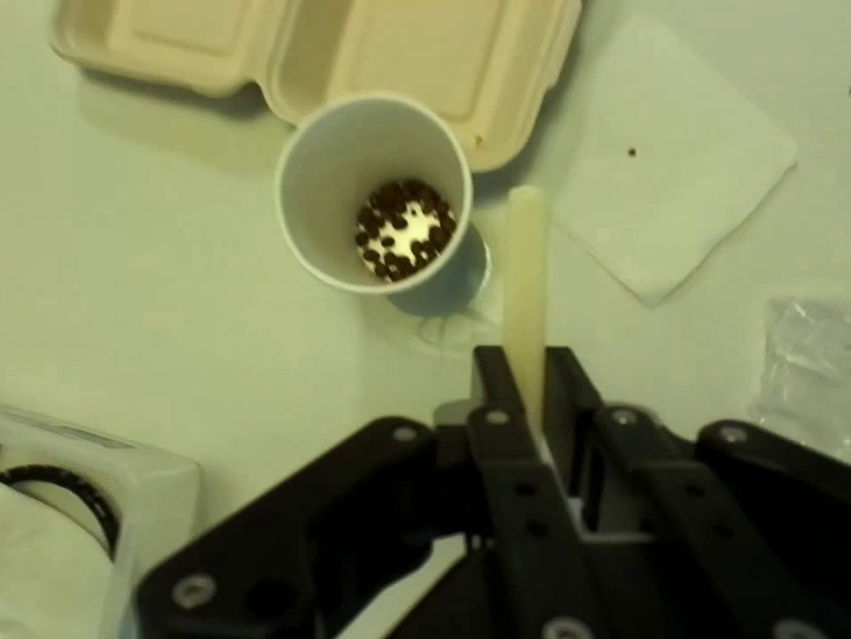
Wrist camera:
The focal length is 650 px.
[INFO] range to the napkin: 14.7 inches
[INFO] the plastic spoon distance from viewpoint: 6.5 inches
[INFO] gripper opening for the napkin: 4.6 inches
